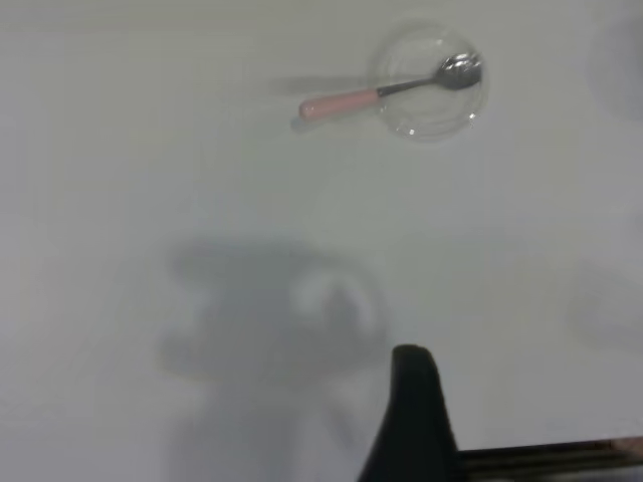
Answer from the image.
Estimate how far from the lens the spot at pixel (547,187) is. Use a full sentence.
From where the picture was taken, the spot at pixel (547,187) is about 474 millimeters away.
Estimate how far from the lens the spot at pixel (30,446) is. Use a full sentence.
From where the picture was taken, the spot at pixel (30,446) is about 438 millimeters away.
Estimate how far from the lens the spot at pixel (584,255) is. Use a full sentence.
From where the picture was taken, the spot at pixel (584,255) is about 473 millimeters away.
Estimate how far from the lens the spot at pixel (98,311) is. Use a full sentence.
From where the picture was taken, the spot at pixel (98,311) is about 446 millimeters away.
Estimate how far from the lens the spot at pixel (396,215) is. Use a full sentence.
From where the picture was taken, the spot at pixel (396,215) is about 466 millimeters away.
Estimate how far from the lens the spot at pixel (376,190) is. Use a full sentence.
From where the picture was taken, the spot at pixel (376,190) is about 466 millimeters away.
